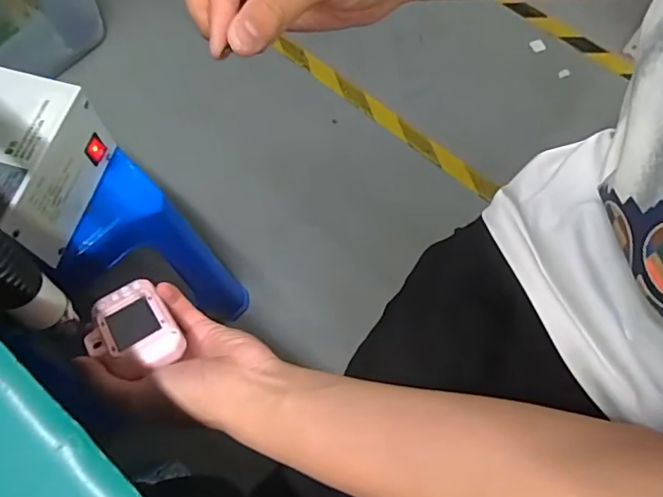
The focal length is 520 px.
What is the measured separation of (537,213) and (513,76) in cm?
98.1

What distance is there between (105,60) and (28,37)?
0.175 m

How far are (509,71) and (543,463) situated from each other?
113.4 centimetres

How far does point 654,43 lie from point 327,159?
939 mm

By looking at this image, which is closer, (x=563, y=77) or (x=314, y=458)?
(x=314, y=458)

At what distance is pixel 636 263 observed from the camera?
0.920ft

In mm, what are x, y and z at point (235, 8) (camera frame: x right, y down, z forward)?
(-47, -118, 255)

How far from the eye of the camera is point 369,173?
1.166 metres

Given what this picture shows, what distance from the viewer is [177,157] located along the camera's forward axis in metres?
1.183

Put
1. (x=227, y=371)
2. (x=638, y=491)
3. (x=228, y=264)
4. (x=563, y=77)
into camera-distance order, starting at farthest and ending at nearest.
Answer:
(x=563, y=77) > (x=228, y=264) > (x=227, y=371) > (x=638, y=491)

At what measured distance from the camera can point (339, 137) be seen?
1178 mm

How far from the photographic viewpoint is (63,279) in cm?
53.8

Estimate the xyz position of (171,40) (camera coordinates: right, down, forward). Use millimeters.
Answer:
(-388, -505, 1260)

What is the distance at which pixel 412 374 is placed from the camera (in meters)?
0.375

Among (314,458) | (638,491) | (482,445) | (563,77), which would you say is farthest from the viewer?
(563,77)

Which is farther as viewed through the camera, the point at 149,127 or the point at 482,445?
the point at 149,127

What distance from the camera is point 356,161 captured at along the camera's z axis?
117.2cm

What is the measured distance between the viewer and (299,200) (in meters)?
1.166

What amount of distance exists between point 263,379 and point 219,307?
0.567 m

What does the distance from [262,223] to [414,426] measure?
2.959 feet

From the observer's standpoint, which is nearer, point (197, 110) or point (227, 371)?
point (227, 371)

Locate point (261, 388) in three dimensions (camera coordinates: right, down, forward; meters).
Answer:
(-0.044, 0.087, 0.326)

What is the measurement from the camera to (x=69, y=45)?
113.1cm
